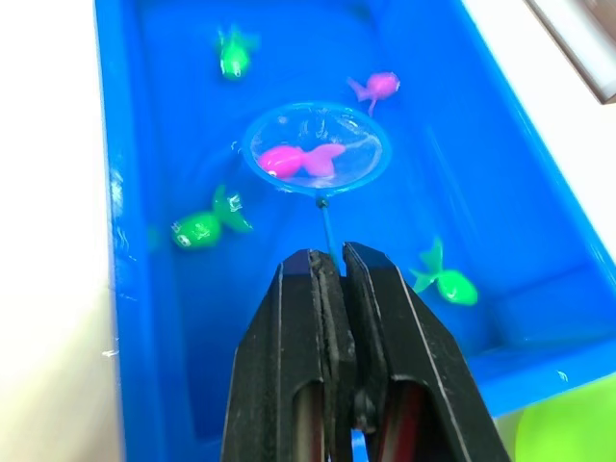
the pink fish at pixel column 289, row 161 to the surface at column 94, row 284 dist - 11.2 cm
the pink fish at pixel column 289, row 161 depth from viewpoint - 18.6 cm
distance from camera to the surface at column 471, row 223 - 21.7 cm
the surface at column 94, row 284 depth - 18.2 cm
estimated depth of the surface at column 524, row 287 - 18.9 cm
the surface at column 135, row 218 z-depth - 13.2 cm
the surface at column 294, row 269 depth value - 7.7 cm
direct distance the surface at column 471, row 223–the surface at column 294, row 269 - 17.0 cm
